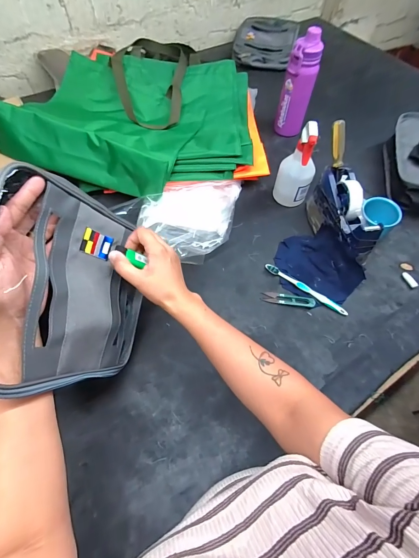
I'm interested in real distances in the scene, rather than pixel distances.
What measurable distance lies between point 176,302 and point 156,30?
1.087 metres

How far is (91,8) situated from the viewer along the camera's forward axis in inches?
33.34

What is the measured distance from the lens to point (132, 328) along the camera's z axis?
18.18 inches

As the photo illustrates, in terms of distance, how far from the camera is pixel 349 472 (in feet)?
0.773

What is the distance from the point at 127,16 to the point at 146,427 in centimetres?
119.7

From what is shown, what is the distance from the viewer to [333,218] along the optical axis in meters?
0.566

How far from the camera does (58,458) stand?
28.4cm

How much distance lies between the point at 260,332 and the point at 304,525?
0.328 meters

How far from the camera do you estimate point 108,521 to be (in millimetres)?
378

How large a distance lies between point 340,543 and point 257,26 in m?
1.425

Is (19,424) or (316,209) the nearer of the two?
(19,424)

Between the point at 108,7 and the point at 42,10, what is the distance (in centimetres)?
19.3

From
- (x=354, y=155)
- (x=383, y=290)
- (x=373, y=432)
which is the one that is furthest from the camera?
(x=354, y=155)

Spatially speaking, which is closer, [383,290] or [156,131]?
[383,290]

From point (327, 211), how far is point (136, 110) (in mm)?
554

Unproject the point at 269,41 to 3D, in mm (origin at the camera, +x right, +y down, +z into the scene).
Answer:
(219, -860, 1011)

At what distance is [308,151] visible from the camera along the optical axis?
0.547 m

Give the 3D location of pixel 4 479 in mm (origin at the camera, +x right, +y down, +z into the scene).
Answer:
(-178, 174, 242)

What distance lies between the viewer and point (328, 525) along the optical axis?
0.644 ft

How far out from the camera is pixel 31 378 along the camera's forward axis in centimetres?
26.1

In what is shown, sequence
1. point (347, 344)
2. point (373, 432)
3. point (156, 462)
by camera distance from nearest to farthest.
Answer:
point (373, 432) → point (156, 462) → point (347, 344)

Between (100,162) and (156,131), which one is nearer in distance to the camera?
(100,162)

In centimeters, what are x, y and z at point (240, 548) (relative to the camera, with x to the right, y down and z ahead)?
(2.4, 20.7, 21.5)
